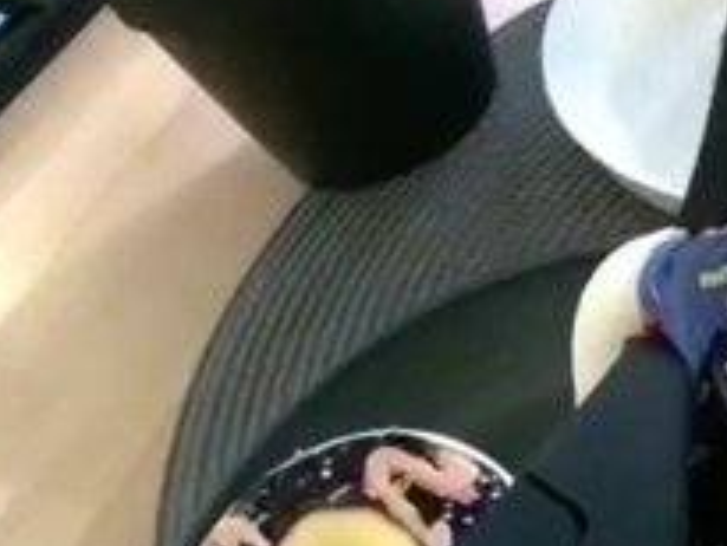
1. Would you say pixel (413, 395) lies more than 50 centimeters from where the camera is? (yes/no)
no
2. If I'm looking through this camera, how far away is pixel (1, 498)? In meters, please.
0.356 meters
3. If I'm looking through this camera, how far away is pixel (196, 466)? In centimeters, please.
32.9 centimeters
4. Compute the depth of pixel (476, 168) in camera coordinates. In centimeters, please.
36.5 centimeters
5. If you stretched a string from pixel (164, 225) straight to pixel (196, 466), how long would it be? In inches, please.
4.6 inches
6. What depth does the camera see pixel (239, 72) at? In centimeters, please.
34.4 centimeters
